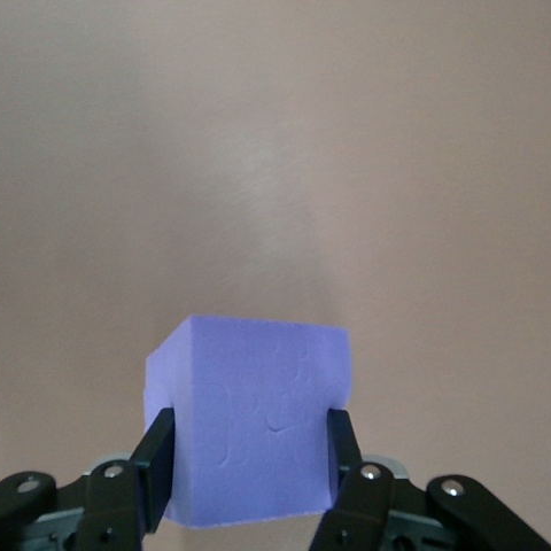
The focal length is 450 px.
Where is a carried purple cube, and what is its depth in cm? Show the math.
Position in the image: (253, 423)
Endpoints: (242, 522), (250, 319)
Apparent size = √((250 - 242)² + (522 - 319)²) = 203 px
Real size ≈ 6.0 cm
Depth = focal length × real size / apparent size = 450 × 6.0 / 203 = 13.3 cm
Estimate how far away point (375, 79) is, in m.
0.286
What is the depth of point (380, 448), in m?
0.228
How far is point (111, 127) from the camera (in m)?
0.276
